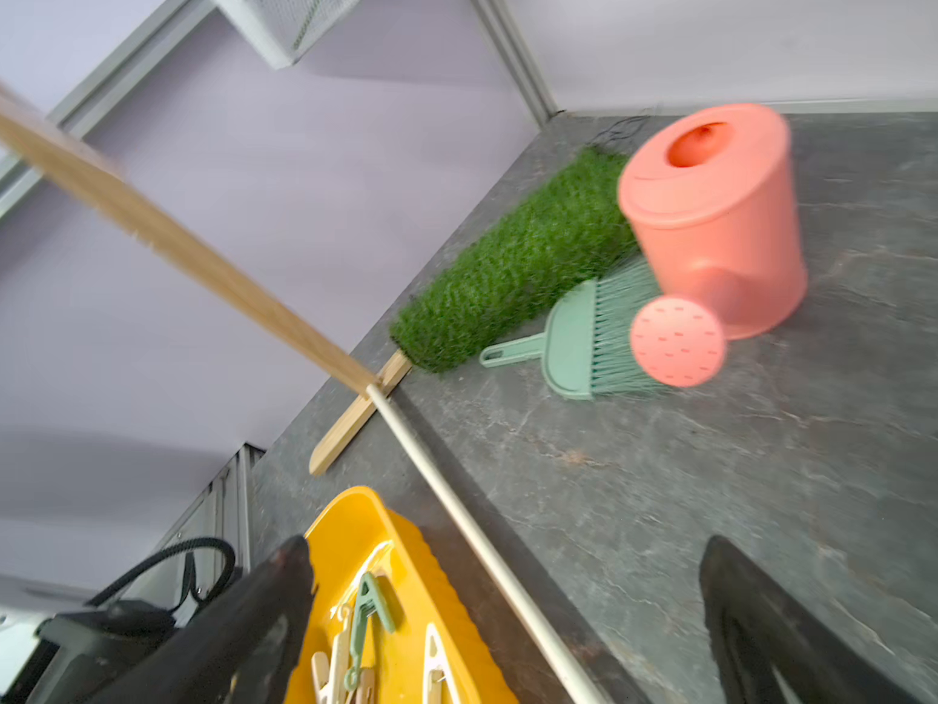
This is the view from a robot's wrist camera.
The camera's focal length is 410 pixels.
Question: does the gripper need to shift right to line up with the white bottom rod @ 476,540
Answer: No

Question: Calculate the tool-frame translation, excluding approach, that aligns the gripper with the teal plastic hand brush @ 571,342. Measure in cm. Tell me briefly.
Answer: Go 6.1 centimetres to the right and 8.6 centimetres down.

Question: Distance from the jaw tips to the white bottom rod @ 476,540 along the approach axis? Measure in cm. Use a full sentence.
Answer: Depth-wise, along the approach, the white bottom rod @ 476,540 lies in front of the fingers by 14.2 centimetres.

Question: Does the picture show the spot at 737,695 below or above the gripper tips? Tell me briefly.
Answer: The spot at 737,695 appears below the gripper tips in the picture.

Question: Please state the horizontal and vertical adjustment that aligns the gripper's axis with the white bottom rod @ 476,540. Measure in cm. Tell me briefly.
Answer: Move 2.0 centimetres to the left and 17.5 centimetres down.

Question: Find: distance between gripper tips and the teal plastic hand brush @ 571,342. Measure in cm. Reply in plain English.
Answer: Straight-line range from the fingertips to the teal plastic hand brush @ 571,342: 28.5 centimetres.

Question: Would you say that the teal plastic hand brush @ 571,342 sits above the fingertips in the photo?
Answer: Yes.

